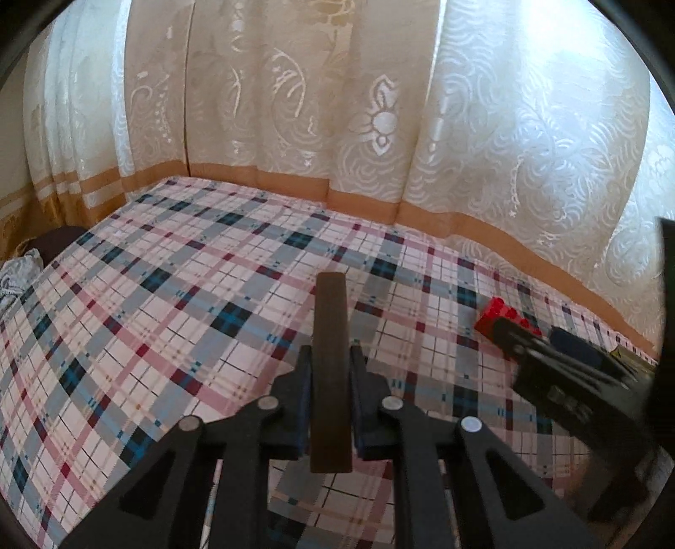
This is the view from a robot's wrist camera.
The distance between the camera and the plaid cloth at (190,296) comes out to 173 mm.
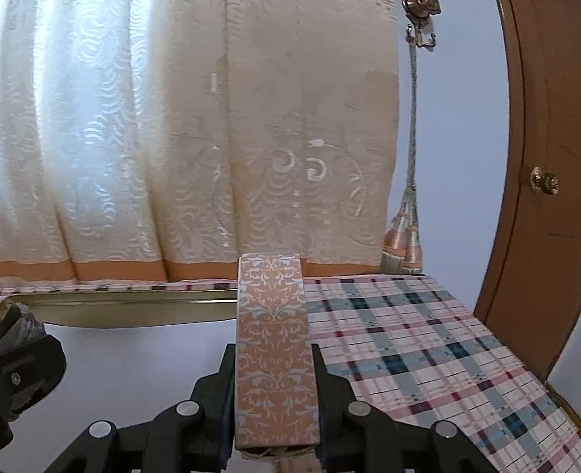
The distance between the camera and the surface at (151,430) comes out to 56 mm.
